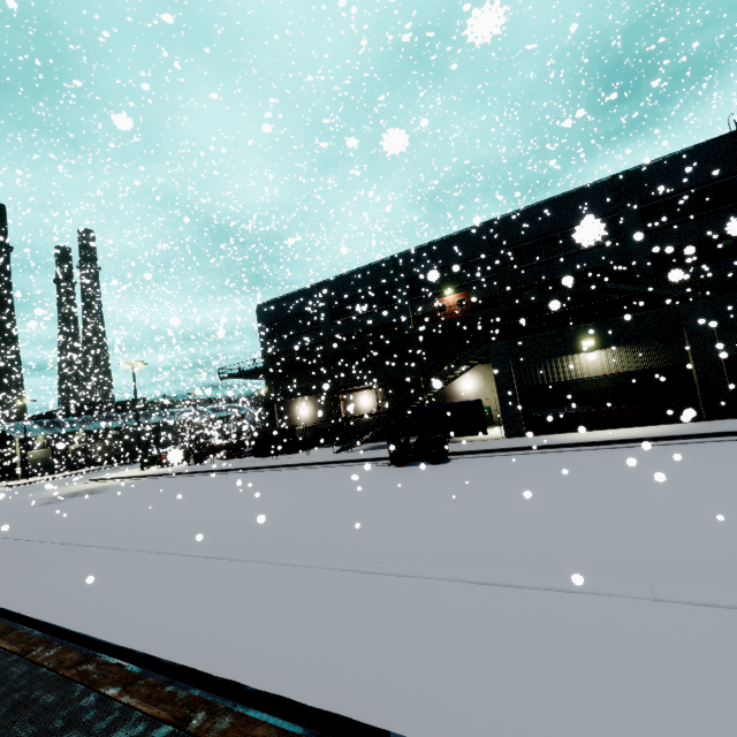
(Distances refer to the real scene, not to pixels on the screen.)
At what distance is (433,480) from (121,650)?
984 cm

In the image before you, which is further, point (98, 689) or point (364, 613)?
point (364, 613)

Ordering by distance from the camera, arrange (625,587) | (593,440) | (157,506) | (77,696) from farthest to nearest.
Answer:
(157,506) → (593,440) → (625,587) → (77,696)

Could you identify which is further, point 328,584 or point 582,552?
point 582,552

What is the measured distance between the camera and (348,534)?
344 inches

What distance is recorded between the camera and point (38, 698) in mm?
2381

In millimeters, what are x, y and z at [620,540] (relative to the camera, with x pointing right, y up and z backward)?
(4334, -2966, -6348)

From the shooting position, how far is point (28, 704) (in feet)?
7.68

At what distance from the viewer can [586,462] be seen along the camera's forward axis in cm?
1230

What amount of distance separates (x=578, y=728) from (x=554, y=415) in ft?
56.2

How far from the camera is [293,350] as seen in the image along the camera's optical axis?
3656cm

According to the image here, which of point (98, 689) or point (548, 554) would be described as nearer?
point (98, 689)

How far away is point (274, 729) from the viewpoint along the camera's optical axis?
1.85 m

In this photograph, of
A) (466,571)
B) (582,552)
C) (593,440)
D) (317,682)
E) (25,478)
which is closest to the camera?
(317,682)

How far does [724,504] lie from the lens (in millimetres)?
7180

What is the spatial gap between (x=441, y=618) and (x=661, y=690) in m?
2.12

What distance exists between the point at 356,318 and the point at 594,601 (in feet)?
98.1

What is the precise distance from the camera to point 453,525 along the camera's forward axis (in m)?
8.27

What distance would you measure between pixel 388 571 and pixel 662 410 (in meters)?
16.3

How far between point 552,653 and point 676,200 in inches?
1118

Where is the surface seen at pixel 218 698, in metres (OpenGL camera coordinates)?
(-0.87, -1.92, -2.14)

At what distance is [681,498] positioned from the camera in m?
7.87

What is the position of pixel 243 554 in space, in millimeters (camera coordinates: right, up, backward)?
(-2581, -3842, -7613)
